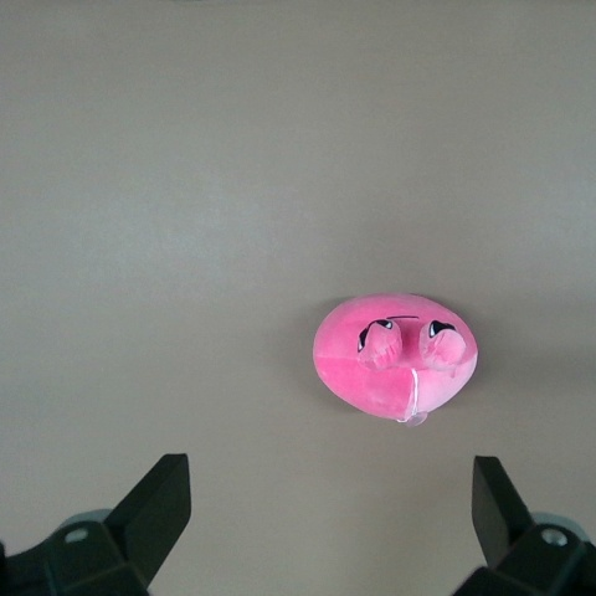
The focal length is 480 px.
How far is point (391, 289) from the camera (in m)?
0.637
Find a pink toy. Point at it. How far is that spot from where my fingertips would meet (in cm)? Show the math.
Where the fingertips would meet: pixel (331, 485), depth ~ 16.4 cm
Pink toy: pixel (395, 354), depth ~ 46.0 cm
Ahead = object depth - fingertip depth = 46.0 - 16.4 = 29.6 cm
Right of the fingertips ~ 4.3 cm
Down from the fingertips ~ -1.3 cm
Straight-line distance = sqrt(ahead**2 + right**2 + down**2) = sqrt(29.6**2 + 4.3**2 + (-1.3)**2) = 29.9 cm
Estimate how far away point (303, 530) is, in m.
0.664
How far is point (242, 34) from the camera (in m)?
0.607
